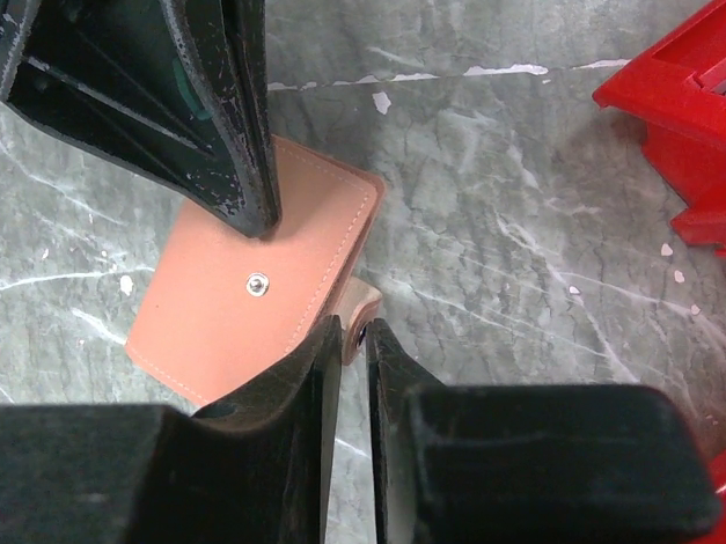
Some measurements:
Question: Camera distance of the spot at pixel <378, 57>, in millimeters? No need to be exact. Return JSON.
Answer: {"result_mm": 182}

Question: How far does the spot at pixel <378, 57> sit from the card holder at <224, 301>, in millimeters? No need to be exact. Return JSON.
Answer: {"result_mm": 114}

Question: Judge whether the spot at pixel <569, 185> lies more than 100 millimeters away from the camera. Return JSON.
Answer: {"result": true}

